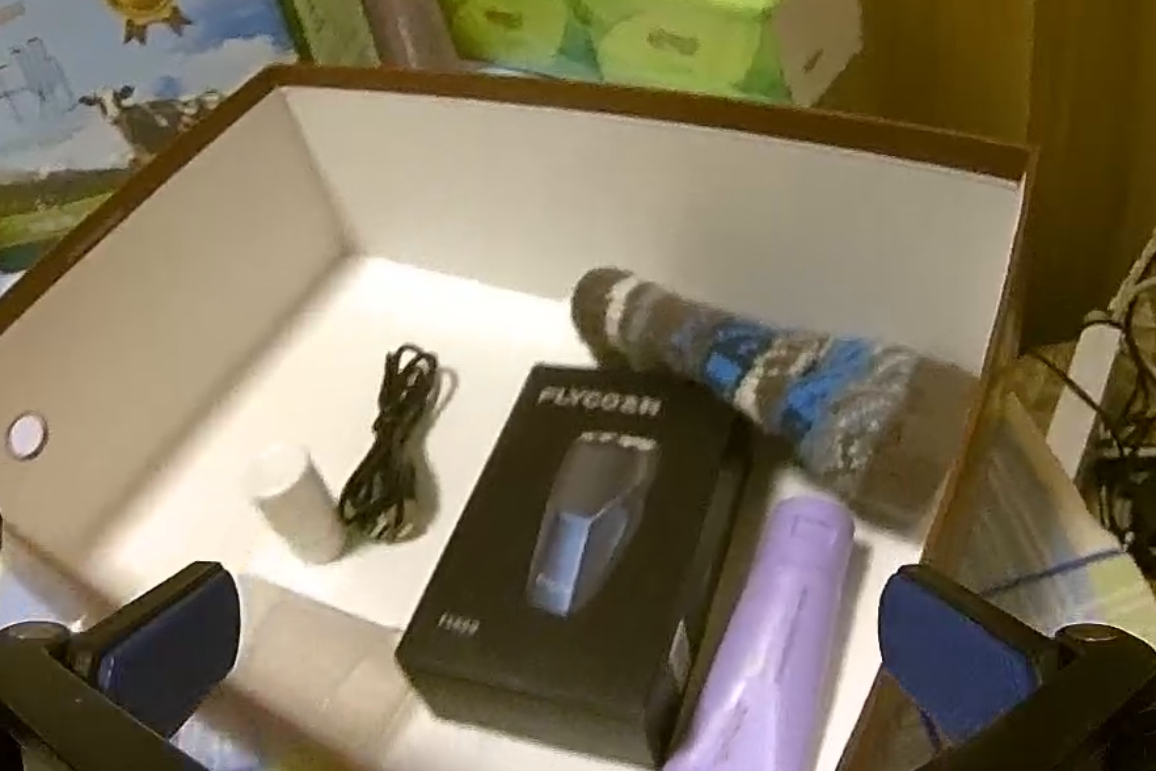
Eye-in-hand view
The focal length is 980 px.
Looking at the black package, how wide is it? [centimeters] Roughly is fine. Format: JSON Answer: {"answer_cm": 9}
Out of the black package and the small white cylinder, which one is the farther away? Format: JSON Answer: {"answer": "small white cylinder"}
